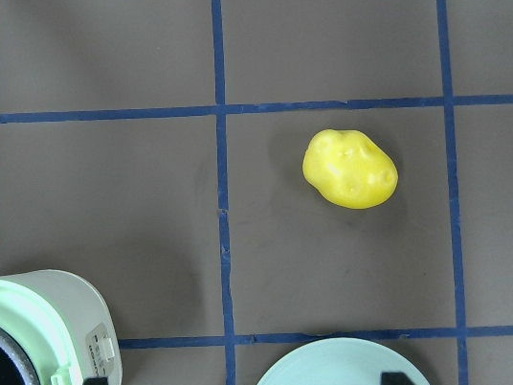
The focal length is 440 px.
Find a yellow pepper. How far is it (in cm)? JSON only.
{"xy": [352, 172], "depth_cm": 41.5}
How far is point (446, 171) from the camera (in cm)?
46.2
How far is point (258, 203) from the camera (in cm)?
46.3
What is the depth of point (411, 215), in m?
0.461
